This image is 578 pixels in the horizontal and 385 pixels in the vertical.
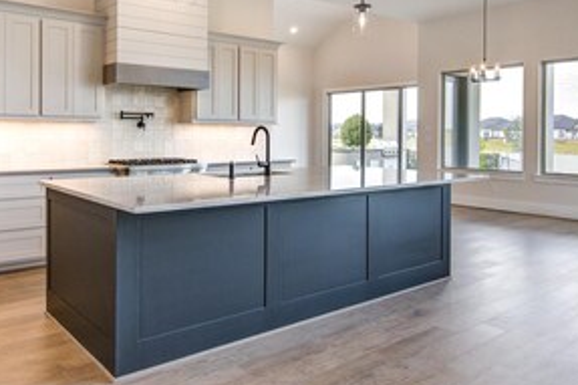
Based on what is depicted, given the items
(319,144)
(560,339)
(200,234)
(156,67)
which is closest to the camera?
(200,234)

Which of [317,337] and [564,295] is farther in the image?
[564,295]

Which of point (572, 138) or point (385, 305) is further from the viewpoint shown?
point (572, 138)

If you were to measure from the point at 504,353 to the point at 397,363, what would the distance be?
0.64 m

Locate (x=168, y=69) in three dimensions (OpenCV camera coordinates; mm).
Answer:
(-1250, -1271, 5151)

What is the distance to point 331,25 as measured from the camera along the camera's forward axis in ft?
37.0

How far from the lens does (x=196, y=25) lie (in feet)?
17.5

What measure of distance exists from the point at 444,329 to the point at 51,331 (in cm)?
240

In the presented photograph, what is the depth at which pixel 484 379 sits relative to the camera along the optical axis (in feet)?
9.15

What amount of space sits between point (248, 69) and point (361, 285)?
3.45 metres

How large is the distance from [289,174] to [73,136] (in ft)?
8.50

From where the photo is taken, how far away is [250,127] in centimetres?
672

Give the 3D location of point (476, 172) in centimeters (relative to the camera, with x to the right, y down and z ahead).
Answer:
(298, -39, 874)

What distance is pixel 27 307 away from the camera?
3.61 metres

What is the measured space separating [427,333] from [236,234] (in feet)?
4.35

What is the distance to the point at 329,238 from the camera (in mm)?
3510

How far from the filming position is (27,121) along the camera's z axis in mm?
4914

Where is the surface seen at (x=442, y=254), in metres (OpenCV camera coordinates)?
(1.22, 0.48, 4.47)

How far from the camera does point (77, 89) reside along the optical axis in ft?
16.2

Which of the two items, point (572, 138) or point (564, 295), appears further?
point (572, 138)

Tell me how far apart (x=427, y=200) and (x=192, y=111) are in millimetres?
2850

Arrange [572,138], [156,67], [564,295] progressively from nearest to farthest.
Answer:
1. [564,295]
2. [156,67]
3. [572,138]

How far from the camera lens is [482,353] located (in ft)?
10.1
